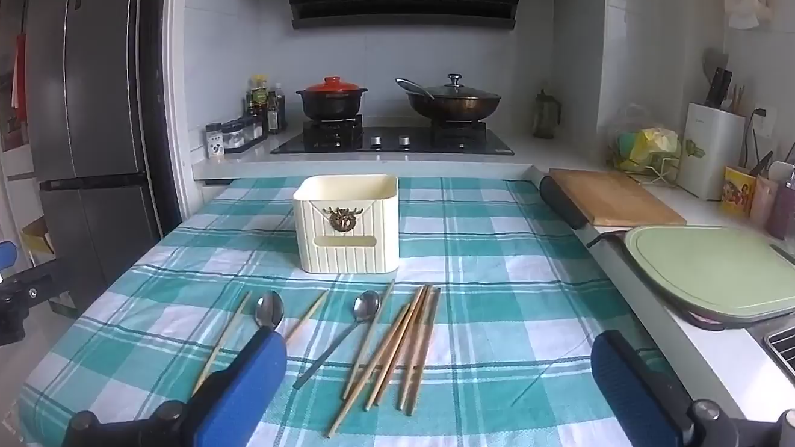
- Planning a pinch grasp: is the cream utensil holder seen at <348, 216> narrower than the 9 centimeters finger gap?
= No
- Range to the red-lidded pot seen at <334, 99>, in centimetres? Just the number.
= 114.6
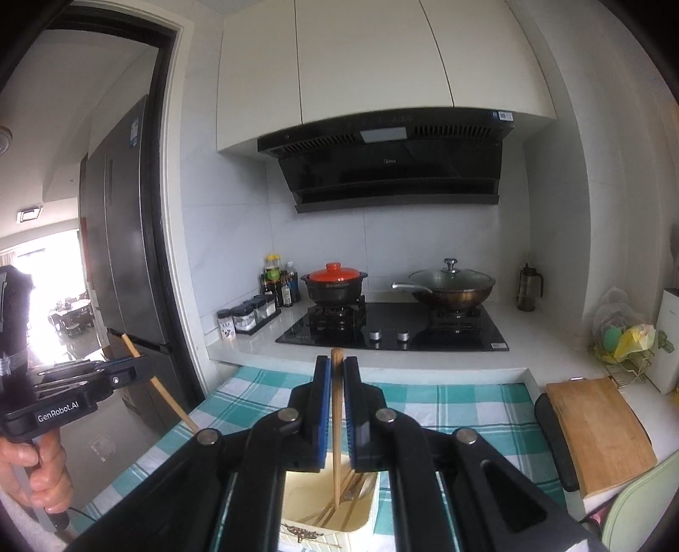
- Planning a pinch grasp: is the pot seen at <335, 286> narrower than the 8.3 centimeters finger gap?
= No
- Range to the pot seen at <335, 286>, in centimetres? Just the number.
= 90.1
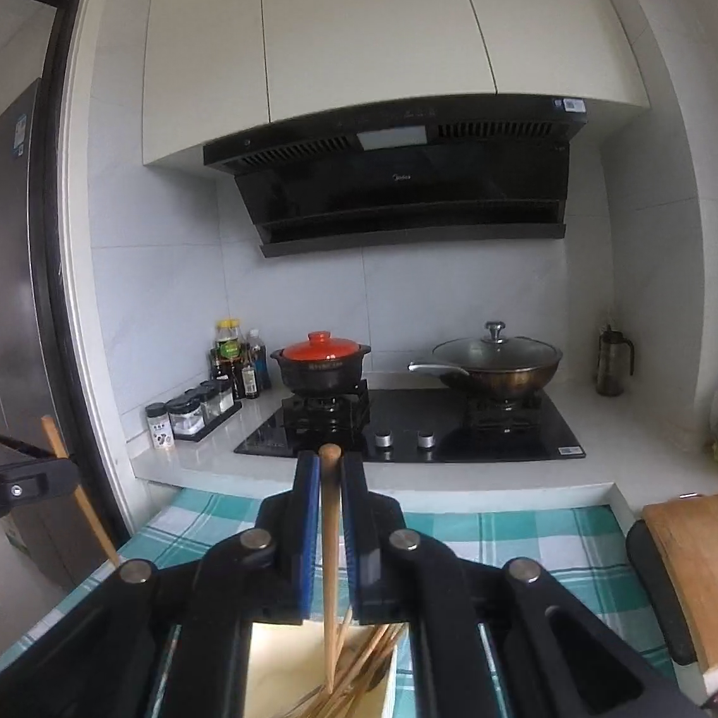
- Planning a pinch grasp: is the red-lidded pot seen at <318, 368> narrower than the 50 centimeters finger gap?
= Yes
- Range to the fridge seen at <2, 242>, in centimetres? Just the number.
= 76.5
